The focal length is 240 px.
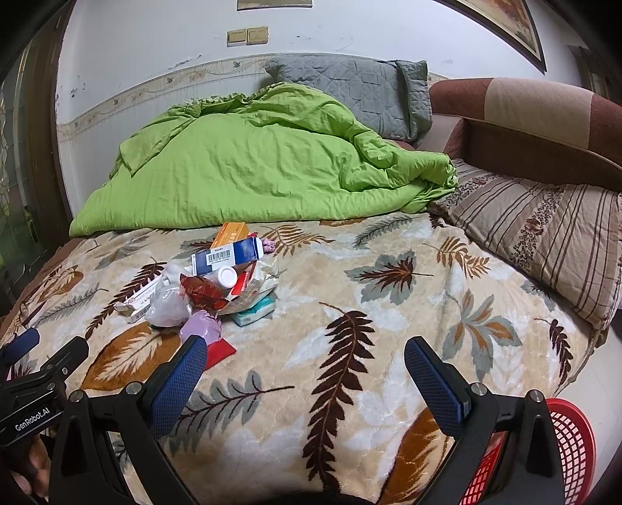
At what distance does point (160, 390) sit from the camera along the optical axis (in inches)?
2.54

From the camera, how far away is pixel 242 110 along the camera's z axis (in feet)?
2.46

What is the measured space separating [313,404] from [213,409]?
97 mm

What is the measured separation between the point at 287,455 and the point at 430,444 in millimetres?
130

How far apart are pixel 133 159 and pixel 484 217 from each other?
3.352 ft

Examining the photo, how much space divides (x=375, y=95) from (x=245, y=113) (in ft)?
1.66

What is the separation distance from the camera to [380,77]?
67.4 cm

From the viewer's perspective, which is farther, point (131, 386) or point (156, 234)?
point (156, 234)

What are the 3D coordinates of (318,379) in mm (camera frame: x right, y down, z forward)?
(12, 111, 220)

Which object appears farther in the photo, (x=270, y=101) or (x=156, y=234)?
(x=270, y=101)

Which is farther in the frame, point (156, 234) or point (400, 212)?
point (400, 212)

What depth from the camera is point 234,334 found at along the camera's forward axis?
27.9 cm

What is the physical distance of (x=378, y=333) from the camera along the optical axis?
0.881 ft

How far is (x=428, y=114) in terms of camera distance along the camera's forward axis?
2.284 ft

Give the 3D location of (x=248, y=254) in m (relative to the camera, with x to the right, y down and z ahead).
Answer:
(-0.080, -0.019, 0.321)

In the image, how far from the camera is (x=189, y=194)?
21.92 inches

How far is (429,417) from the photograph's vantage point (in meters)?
0.17
